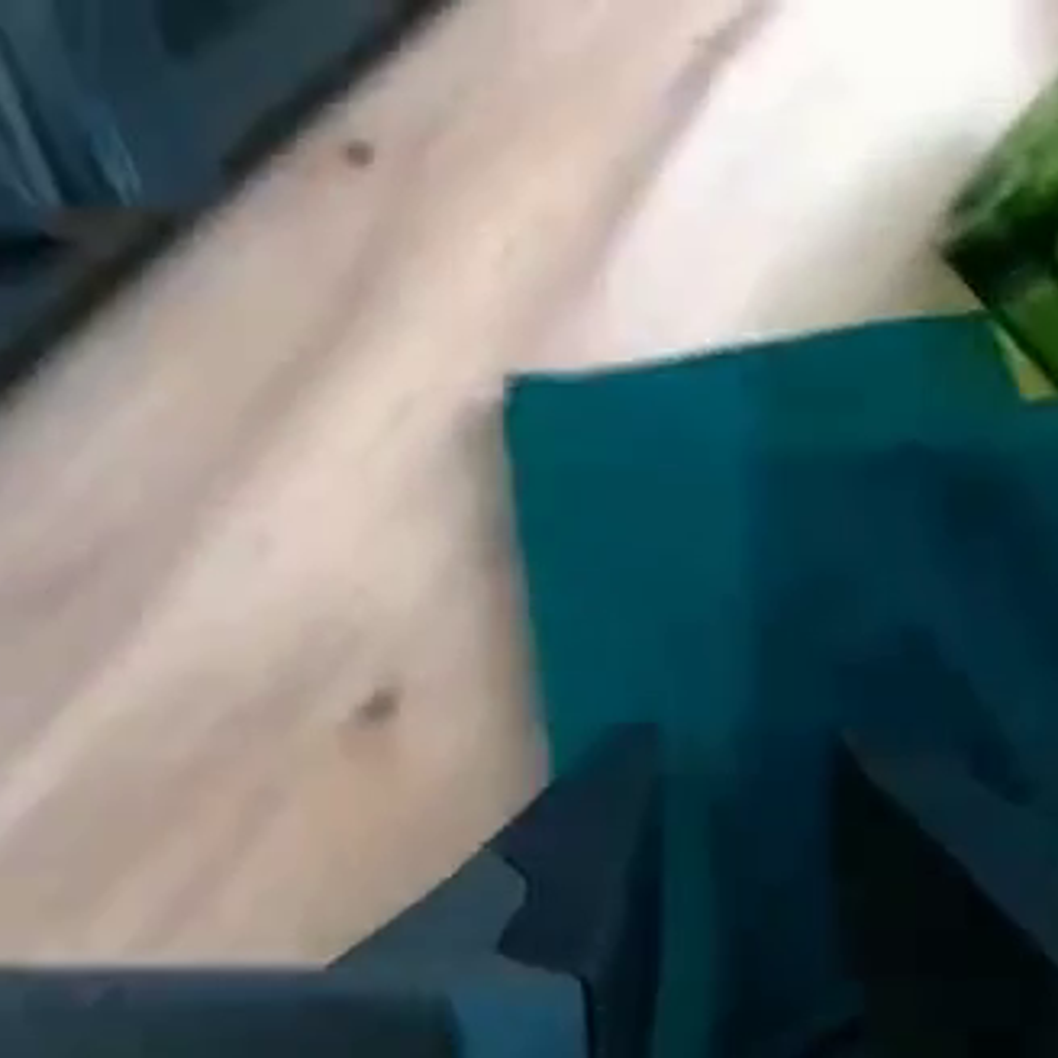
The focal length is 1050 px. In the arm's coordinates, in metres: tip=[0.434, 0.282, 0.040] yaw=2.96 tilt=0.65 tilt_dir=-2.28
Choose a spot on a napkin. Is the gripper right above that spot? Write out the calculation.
Napkin: at (920, 646)
Going straight down, the gripper lands at: (722, 775)
Offset right in the image ≈ 0.023 m
Offset up in the image ≈ 0.014 m
Image right, in the arm's axes = (cos(yaw), sin(yaw)) = (cos(2.96), sin(2.96)) = (-0.984, 0.181)
Image up, in the arm's axes = (-sin(yaw), cos(yaw)) = (-0.181, -0.984)
Move = offset right * image right + offset up * image up = 0.023 * (-0.984, 0.181) + 0.014 * (-0.181, -0.984) = (-0.025, -0.010) m
Goal = tip + move = (0.434, 0.282) + (-0.025, -0.010) = (0.409, 0.272) m
Distance to move = sqrt((-0.025)^2 + (-0.010)^2) = 0.027 m
Lined up (within 0.02 m)? 0.027 >= 0.02, so no
